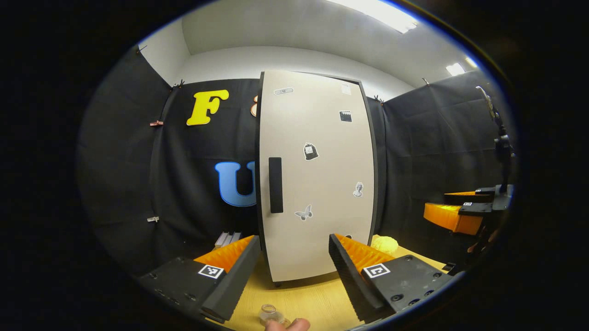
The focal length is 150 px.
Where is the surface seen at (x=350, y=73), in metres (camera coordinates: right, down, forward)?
(0.537, -1.017, 1.040)

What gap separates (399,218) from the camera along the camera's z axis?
874 mm

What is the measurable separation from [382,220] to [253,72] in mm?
1807

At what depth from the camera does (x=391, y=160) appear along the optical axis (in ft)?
3.50

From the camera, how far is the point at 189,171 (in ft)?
2.44

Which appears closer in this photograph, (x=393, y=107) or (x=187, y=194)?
(x=187, y=194)

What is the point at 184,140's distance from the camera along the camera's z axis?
0.74 meters

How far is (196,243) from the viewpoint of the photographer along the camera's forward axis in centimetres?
71.2

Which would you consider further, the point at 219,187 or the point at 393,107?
the point at 393,107

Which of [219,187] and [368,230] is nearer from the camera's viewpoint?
[368,230]

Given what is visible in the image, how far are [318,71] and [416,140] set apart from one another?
101.6 cm

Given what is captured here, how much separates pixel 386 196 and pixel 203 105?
165.2 cm

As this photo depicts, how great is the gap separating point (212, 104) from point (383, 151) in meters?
1.43

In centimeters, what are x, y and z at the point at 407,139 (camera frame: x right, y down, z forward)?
(89.6, -25.8, 87.7)

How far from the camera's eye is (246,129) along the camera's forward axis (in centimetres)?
84.7

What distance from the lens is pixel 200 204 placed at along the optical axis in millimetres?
739

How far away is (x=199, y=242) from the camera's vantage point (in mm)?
718
